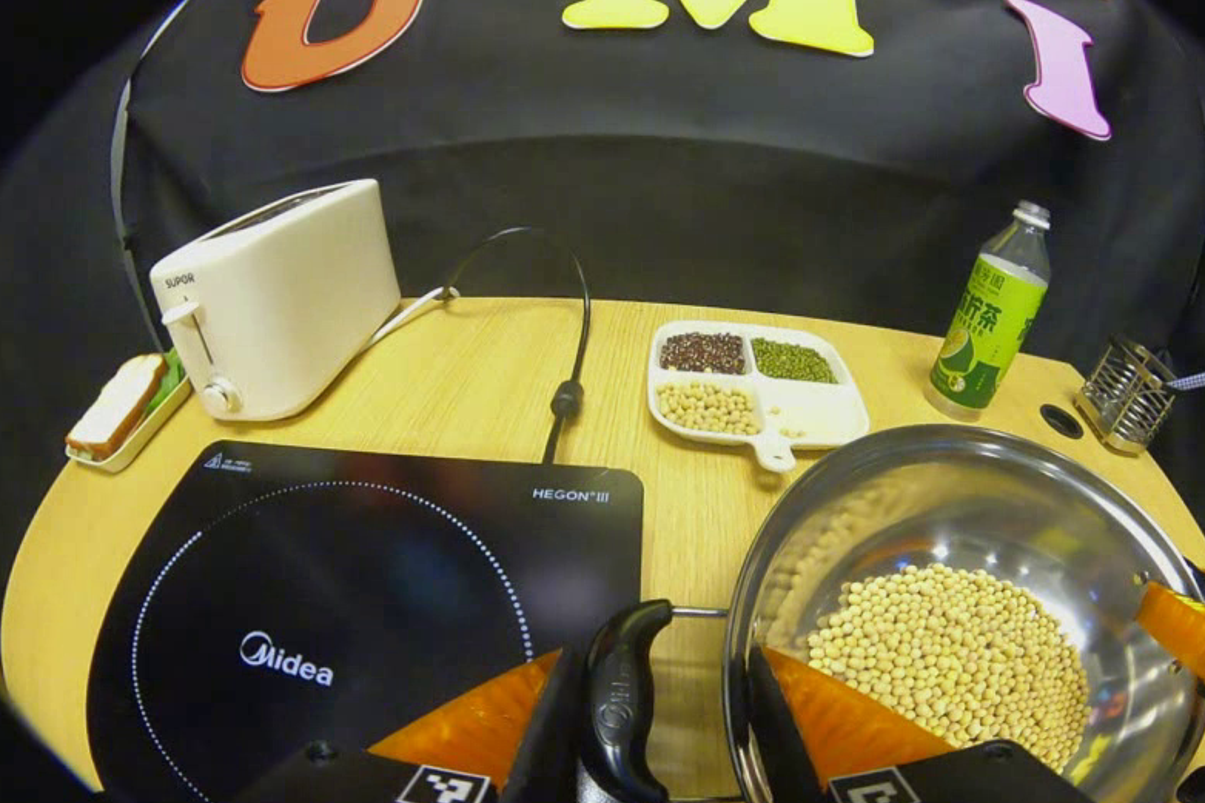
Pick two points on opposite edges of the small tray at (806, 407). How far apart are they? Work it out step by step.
Actual size ≈ 14.8 cm
Opposite edges: (648, 383), (866, 410)
Size in the image = √((866 − 648)² + (410 − 383)²) = 220 px
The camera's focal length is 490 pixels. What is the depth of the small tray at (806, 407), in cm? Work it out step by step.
Depth = focal length × actual size ÷ size in the image = 490 × 14.8 ÷ 220 = 33.0 cm
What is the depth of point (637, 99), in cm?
38.0
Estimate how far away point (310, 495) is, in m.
0.190
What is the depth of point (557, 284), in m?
0.514
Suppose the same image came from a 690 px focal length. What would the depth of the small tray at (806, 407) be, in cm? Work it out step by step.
Depth = focal length × actual size ÷ size in the image = 690 × 14.8 ÷ 220 = 46.4 cm
